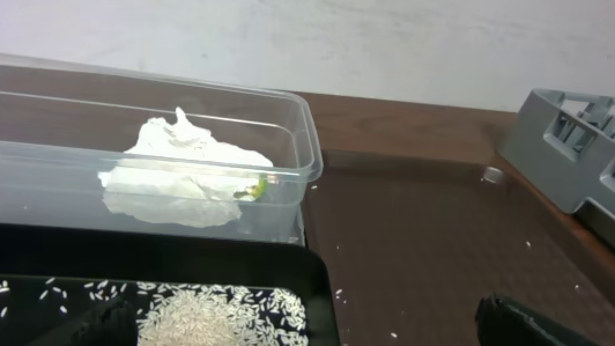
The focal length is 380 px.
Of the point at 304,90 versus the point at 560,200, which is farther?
the point at 304,90

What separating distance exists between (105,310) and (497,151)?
60.5cm

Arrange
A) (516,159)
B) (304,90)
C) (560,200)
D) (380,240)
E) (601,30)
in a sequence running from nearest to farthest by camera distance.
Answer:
1. (380,240)
2. (560,200)
3. (516,159)
4. (304,90)
5. (601,30)

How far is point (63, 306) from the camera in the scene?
0.242m

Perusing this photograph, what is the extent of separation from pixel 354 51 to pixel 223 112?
32.8 cm

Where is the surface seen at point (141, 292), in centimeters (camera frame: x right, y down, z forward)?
(-11.8, 8.4, 26.1)

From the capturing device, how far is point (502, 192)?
1.548ft

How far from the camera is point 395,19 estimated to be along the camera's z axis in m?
0.589

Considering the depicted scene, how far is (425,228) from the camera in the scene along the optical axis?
386 millimetres

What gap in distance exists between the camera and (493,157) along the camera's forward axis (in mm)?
559

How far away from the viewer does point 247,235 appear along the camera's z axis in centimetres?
27.6

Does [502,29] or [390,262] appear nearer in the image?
[390,262]

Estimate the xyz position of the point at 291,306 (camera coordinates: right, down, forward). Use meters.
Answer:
(-0.012, 0.099, 0.277)

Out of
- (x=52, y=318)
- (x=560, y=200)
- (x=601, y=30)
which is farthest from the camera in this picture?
(x=601, y=30)

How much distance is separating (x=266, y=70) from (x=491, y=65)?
40.0 cm

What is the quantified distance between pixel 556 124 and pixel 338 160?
0.971ft

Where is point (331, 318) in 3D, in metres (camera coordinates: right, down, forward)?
(0.016, 0.098, 0.249)

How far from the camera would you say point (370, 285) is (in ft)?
1.015

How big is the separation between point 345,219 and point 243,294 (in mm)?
137

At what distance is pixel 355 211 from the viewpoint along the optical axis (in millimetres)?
388

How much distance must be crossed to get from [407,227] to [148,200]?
0.249 meters

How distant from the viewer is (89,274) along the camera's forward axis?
261 mm

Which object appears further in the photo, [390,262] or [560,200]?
[560,200]
